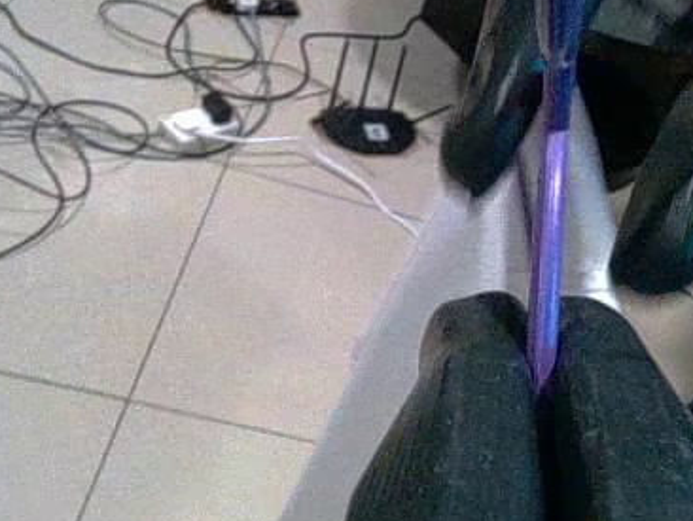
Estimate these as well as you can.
The spot at pixel (224, 154) is farther from the camera than the spot at pixel (663, 8) by 1289 mm.
Between the spot at pixel (489, 27) and the spot at pixel (146, 376), the more distant from the lens is the spot at pixel (146, 376).
Relative to the camera, the spot at pixel (254, 71) sits at a depth of 1671 mm.
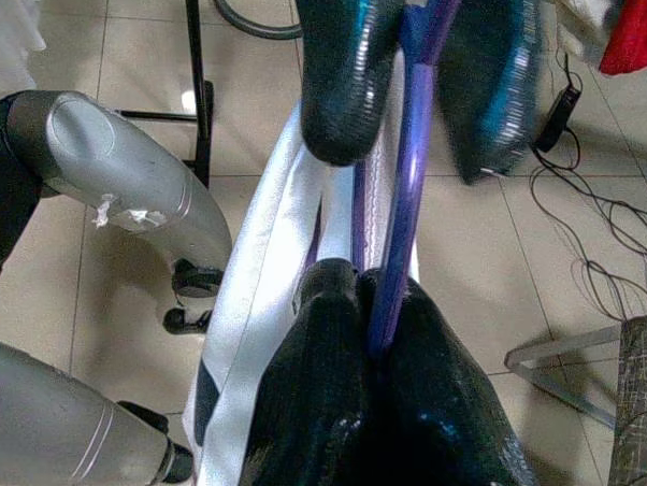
The spot at pixel (154, 304) is farther from the camera than the purple bar at (403, 213) by 846 mm.
Between the spot at pixel (96, 351) and the spot at pixel (98, 149), the more distant from the lens is the spot at pixel (96, 351).
Relative to the camera, the spot at pixel (152, 346) sits at a depth of 876 mm.
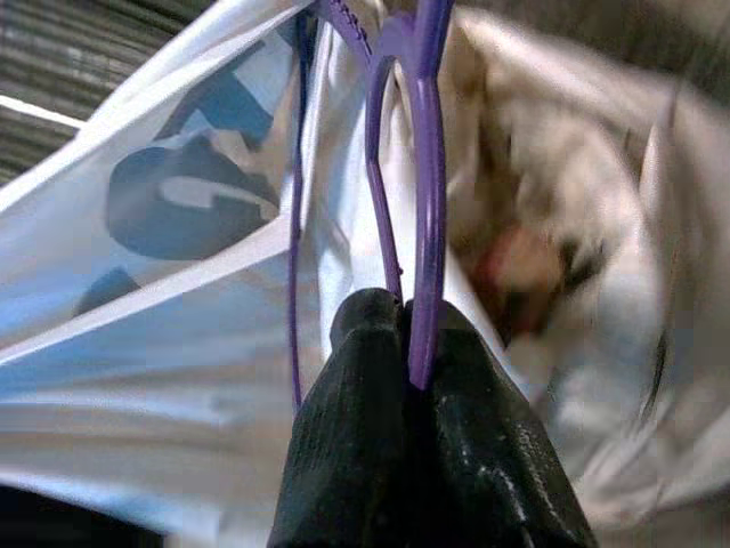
Between the spot at pixel (434, 54) and the spot at pixel (372, 81), the more distant from the lens is the spot at pixel (372, 81).
Relative to the camera, the spot at pixel (422, 332) sits at a depth of 65 mm.
